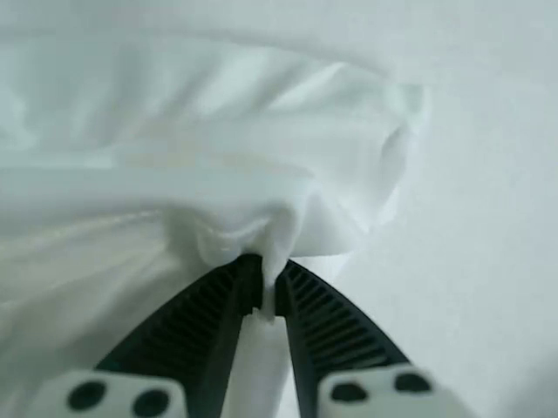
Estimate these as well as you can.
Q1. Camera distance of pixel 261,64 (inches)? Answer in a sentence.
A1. That's 4.9 inches.

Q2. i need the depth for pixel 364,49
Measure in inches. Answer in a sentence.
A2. It's about 5.1 inches away.

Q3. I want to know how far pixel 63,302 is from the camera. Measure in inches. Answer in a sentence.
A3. It's roughly 4.8 inches from the lens.

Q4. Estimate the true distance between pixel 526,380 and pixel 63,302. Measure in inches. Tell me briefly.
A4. Around 6.4 inches, point to point.

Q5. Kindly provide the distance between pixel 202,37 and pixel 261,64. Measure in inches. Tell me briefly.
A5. Roughly 0.8 inches.

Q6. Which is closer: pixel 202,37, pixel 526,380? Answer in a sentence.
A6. I'd say pixel 202,37.

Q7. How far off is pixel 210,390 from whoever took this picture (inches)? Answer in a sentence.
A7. It's about 3.6 inches away.

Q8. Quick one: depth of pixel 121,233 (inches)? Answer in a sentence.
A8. The depth is 4.9 inches.

